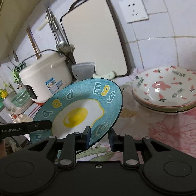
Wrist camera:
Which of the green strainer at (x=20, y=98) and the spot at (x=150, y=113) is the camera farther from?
green strainer at (x=20, y=98)
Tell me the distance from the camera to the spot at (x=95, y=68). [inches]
20.0
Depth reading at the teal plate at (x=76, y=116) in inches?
8.0
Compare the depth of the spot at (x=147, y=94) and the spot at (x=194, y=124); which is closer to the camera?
spot at (x=194, y=124)
